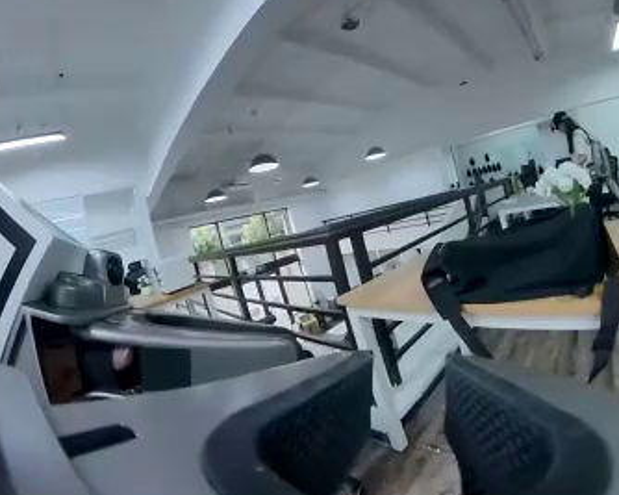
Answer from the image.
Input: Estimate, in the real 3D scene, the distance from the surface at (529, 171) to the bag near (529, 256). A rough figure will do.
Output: 13 feet or so.
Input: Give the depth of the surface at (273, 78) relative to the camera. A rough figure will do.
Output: Its depth is about 13 feet.
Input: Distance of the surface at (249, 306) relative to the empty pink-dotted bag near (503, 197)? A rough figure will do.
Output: This photo doesn't show any empty pink-dotted bag.
